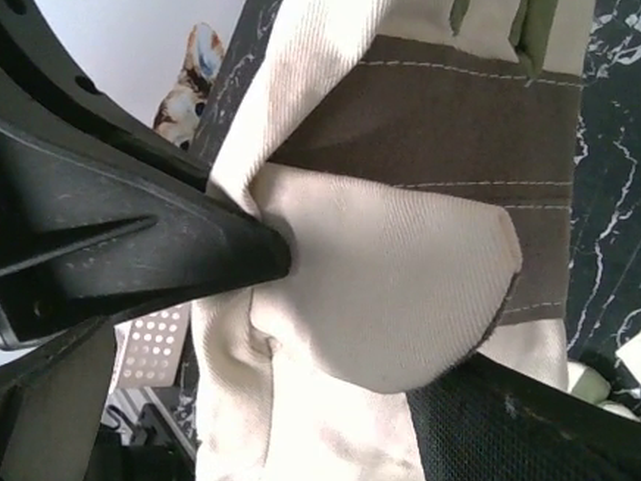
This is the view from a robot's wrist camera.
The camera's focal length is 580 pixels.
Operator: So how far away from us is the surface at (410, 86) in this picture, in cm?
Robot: Maybe 14.4 centimeters.
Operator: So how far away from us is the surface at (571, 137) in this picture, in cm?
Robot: Maybe 18.5 centimeters.
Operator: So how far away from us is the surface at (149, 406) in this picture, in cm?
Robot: Maybe 70.9 centimeters.
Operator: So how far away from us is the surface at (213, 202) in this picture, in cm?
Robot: Maybe 14.4 centimeters.
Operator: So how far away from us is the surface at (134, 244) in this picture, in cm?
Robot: Maybe 15.0 centimeters.
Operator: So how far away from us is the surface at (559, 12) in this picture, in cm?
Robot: Maybe 17.1 centimeters.
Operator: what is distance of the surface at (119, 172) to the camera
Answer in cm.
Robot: About 14.0 centimeters.
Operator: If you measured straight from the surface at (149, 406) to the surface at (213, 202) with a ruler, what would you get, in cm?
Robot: Best guess: 63.5 centimeters.
